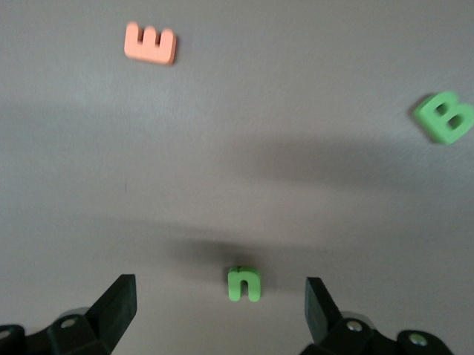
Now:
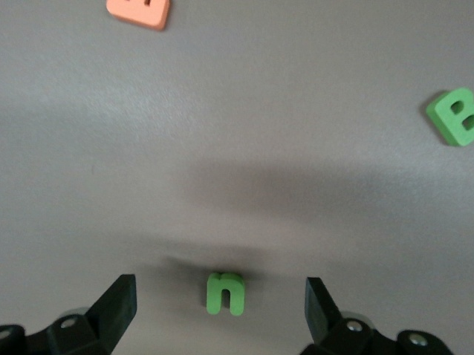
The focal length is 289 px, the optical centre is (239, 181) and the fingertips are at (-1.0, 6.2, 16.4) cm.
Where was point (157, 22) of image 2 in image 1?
[167, 59]
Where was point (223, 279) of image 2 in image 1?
[242, 272]
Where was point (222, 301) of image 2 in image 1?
[242, 290]
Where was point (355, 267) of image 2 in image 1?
[357, 257]
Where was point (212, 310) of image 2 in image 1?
[233, 297]
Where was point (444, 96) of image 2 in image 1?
[431, 99]
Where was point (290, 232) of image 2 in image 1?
[298, 223]
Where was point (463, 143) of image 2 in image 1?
[449, 141]
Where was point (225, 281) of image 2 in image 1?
[243, 274]
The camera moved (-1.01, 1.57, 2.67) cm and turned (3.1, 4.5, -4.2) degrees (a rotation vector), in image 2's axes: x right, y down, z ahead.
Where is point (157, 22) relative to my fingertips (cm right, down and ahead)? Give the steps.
Same point in image 1: (167, 59)
Lens distortion: small
Without the rotation = (167, 59) rotated by (-3.1, -4.5, 4.2) degrees = (153, 69)
Parallax in y = 69 − 22 = 47 px
Pixels from centre = 69 − 181 = -112 px
Depth = (focal length × move down − pixels from centre × move ahead) / parallax = (289 × 1.57 − (-112) × 2.67) / 47 = (453.73 − (-299.04)) / 47 = 752.77 / 47 = 16.0 cm
Right of the camera = (x − centre x) × depth / focal length = (157 − 239) × 16.0 / 289 = -4.5 cm
Down from the camera = (y − centre y) × depth / focal length = (22 − 181) × 16.0 / 289 = -8.8 cm
Offset = (right, down, depth) − fingertips = (-4.5, -8.8, 16.0) − (-1.0, 6.2, 16.4) = (-3.5, -15.0, -0.4) cm
Between the fingers? no
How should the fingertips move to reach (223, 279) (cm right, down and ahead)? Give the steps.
Same point in image 1: (242, 272)
Lens distortion: small, but the parallax is too slight for a reliable depth
Estimated depth ≈ 17.6 cm
Right of the camera = (x − centre x) × depth / focal length = (223 − 239) × 17.6 / 289 = -1.0 cm
Down from the camera = (y − centre y) × depth / focal length = (279 − 181) × 17.6 / 289 = 6.0 cm
Offset = (right, down, depth) − fingertips = (-1.0, 6.0, 17.6) − (-1.0, 6.2, 16.4) = (0.0, -0.2, 1.2) cm
Between the fingers? maybe
